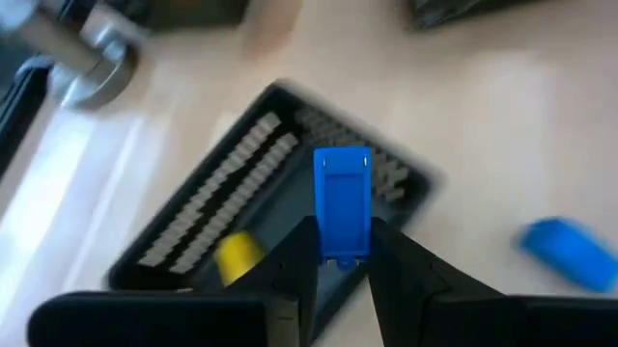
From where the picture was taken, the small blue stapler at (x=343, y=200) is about 9.4cm away.
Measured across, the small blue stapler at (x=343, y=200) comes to 1.7cm.
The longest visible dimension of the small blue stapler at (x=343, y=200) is 3.7cm.
